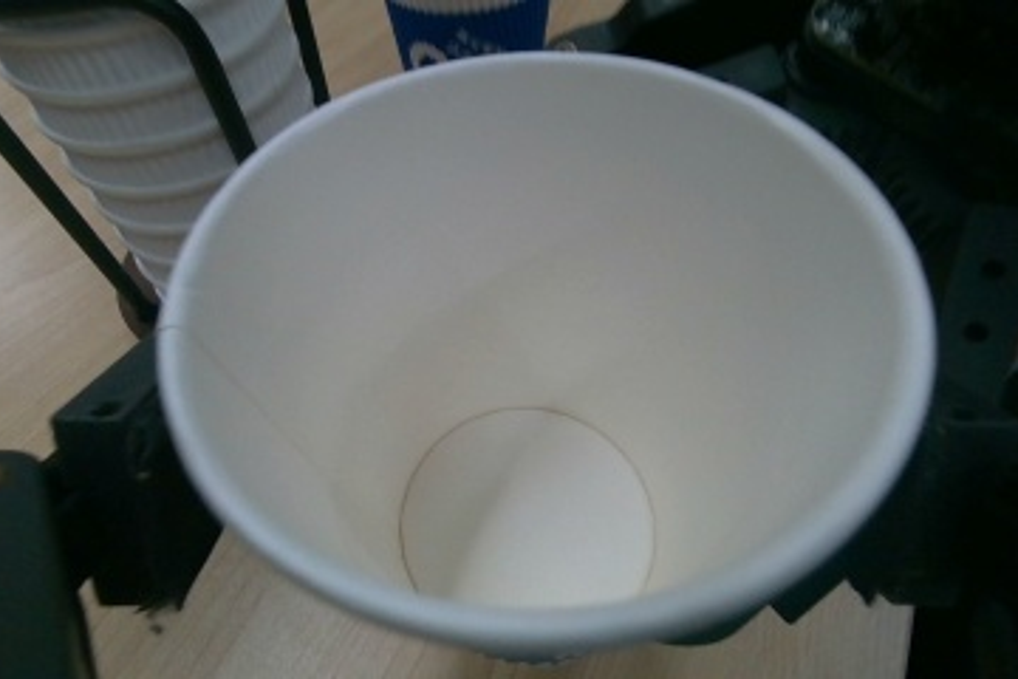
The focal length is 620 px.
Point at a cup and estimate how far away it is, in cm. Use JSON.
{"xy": [544, 352], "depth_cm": 11.4}
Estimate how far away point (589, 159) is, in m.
0.086
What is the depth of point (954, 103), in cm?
10.0
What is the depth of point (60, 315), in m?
0.248
